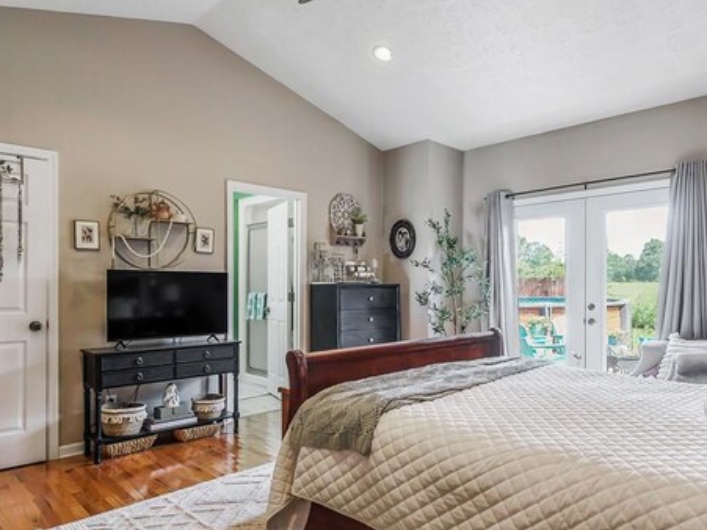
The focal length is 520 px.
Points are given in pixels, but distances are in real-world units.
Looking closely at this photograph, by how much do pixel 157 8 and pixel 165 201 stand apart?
4.81 feet

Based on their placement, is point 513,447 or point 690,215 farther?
point 690,215

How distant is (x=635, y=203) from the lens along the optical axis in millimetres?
4313

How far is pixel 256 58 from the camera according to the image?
4.92 metres

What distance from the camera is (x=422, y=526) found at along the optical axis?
1.63 metres

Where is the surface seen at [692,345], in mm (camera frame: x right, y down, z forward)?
(2454, 584, 3468)

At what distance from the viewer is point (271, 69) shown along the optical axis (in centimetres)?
502

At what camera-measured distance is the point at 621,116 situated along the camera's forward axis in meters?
4.41

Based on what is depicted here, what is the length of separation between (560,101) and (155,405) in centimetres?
425

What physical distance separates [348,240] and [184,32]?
7.77ft

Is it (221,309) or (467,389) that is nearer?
(467,389)

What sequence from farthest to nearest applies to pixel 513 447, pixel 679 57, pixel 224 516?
pixel 679 57 > pixel 224 516 > pixel 513 447

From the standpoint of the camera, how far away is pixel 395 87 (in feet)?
15.6

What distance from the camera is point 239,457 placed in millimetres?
3748

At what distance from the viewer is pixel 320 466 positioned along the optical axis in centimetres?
199

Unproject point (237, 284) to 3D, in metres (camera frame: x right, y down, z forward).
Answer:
(-1.43, 0.26, 6.67)

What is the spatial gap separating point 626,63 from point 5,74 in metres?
4.37

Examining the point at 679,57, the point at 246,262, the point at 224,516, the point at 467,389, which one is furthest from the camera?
the point at 246,262

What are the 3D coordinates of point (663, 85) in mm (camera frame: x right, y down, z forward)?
(2423, -1398, 3857)

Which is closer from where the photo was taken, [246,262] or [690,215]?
[690,215]

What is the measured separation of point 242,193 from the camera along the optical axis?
503 centimetres

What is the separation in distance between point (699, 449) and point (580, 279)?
3.45 meters

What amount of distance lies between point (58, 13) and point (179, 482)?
341cm
